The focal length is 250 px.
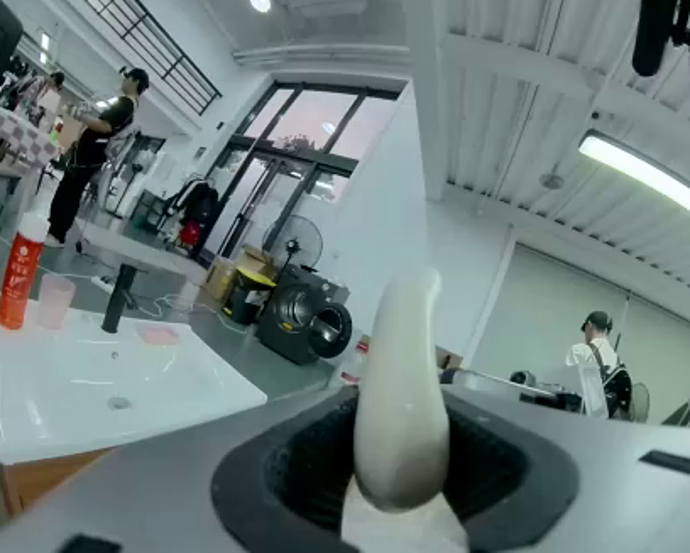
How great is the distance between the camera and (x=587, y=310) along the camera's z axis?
2.26 m

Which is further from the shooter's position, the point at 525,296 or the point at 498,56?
the point at 525,296

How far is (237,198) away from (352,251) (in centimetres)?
271.8

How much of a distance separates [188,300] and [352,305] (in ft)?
6.04

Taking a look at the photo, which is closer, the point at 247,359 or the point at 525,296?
the point at 247,359

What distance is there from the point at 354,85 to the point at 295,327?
4624mm

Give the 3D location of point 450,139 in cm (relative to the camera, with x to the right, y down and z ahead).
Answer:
(101.1, -135.5, 215.0)

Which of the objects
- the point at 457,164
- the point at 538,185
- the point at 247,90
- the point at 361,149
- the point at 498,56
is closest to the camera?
the point at 498,56

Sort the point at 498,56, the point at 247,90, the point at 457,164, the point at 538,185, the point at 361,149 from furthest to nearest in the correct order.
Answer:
the point at 247,90, the point at 361,149, the point at 457,164, the point at 538,185, the point at 498,56

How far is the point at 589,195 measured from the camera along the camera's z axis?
1.66 m

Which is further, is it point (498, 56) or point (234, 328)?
point (234, 328)

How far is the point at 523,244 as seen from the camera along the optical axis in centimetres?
260.8

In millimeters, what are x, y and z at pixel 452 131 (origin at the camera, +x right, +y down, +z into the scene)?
(965, -1356, 1999)

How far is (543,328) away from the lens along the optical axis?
2416mm

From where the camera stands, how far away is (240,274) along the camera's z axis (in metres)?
2.80

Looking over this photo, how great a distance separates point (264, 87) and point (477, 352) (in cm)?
671.7

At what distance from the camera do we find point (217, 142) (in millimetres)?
4833

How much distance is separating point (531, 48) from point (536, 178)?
1302 millimetres

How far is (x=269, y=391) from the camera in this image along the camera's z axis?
176.0 centimetres

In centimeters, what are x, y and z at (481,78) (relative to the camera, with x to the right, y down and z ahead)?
(93.5, -143.1, 135.3)

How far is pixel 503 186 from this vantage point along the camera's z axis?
93.18 inches

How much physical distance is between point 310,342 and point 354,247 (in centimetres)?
145.7

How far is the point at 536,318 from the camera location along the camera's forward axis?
2.46m
